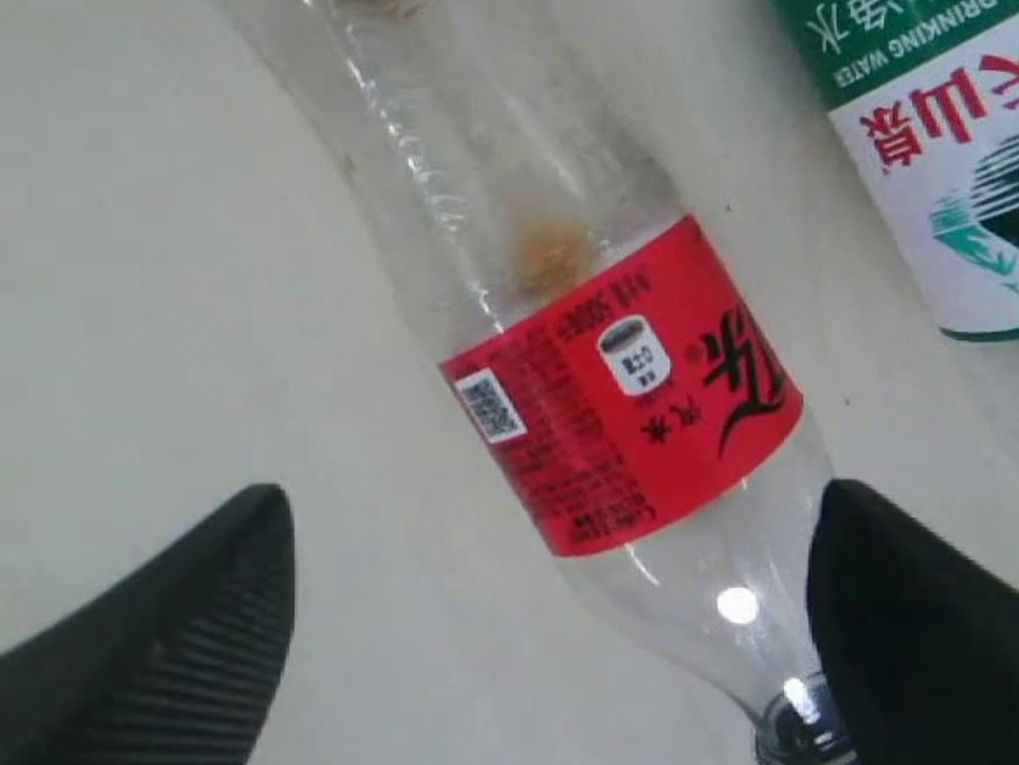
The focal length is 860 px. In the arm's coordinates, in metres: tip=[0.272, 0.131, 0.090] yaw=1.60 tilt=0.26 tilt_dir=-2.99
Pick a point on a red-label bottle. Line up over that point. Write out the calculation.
Red-label bottle: pixel (616, 385)
Spot straight below the gripper: (558, 463)
Error right in the image ≈ 0.010 m
Error up in the image ≈ 0.016 m
Image right, in the arm's axes = (cos(yaw), sin(yaw)) = (cos(1.60), sin(1.60)) = (-0.029, 1.000)
Image up, in the arm's axes = (-sin(yaw), cos(yaw)) = (-1.000, -0.029)
Move = error right × image right + error up × image up = 0.010 × (-0.029, 1.000) + 0.016 × (-1.000, -0.029) = (-0.016, 0.010) m
Goal = tip + move = (0.272, 0.131) + (-0.016, 0.010) = (0.256, 0.141) m
Length of the move = √((-0.016)² + 0.010²) = 0.019 m
Lined up to begin with (within 0.02 m)? 0.019 < 0.02, so yes
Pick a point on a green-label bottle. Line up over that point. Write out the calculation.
Green-label bottle: pixel (947, 158)
Spot straight below the gripper: (558, 463)
Error right in the image ≈ 0.070 m
Error up in the image ≈ 0.058 m
Image right, in the arm's axes = (cos(yaw), sin(yaw)) = (cos(1.60), sin(1.60)) = (-0.029, 1.000)
Image up, in the arm's axes = (-sin(yaw), cos(yaw)) = (-1.000, -0.029)
Move = error right × image right + error up × image up = 0.070 × (-0.029, 1.000) + 0.058 × (-1.000, -0.029) = (-0.060, 0.068) m
Goal = tip + move = (0.272, 0.131) + (-0.060, 0.068) = (0.212, 0.199) m
Length of the move = √((-0.060)² + 0.068²) = 0.091 m
Lined up to begin with (within 0.02 m)? 0.091 ≥ 0.02, so no
